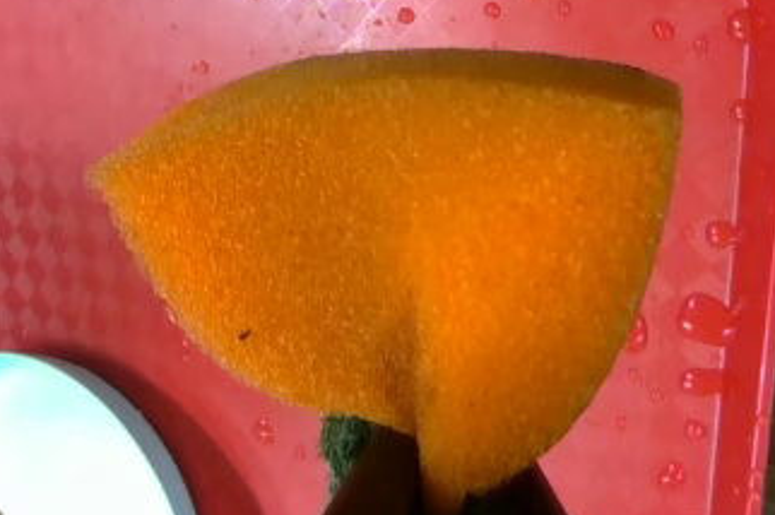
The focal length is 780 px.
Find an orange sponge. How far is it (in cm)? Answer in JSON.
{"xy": [391, 208], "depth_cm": 7.6}
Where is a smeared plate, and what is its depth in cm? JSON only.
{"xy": [44, 494], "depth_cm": 36.7}
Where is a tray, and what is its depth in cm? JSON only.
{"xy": [27, 13], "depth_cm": 30.7}
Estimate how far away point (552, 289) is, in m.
0.074
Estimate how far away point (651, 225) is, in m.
0.075
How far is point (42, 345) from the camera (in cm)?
35.1
